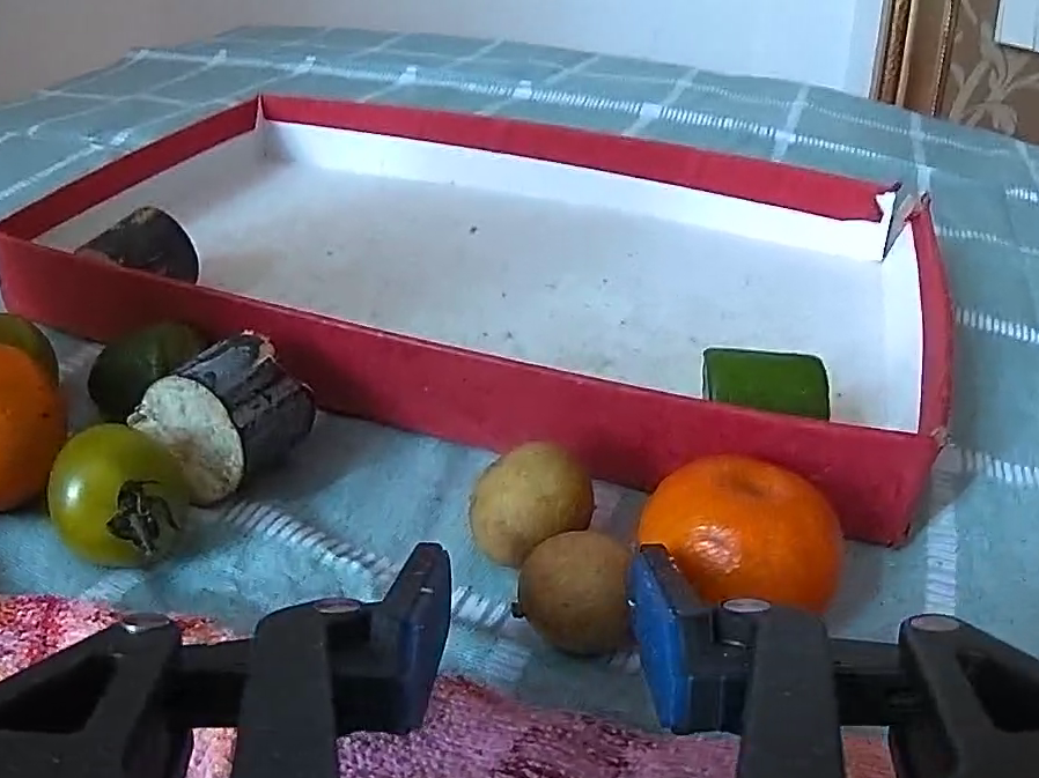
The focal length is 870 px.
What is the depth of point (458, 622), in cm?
18.0
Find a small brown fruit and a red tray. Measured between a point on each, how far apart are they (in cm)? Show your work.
Small brown fruit: at (569, 587), depth: about 16.8 cm
Red tray: at (705, 222), depth: about 36.7 cm
Gap in the image plane: about 12.4 cm
Depth gap = 36.7 - 16.8 = 19.9 cm
Straight-line distance = sqrt(gap in the image plane^2 + depth gap^2) = sqrt(12.4^2 + 19.9^2) = 23.4 cm
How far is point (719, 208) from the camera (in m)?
0.365
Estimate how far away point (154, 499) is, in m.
0.177
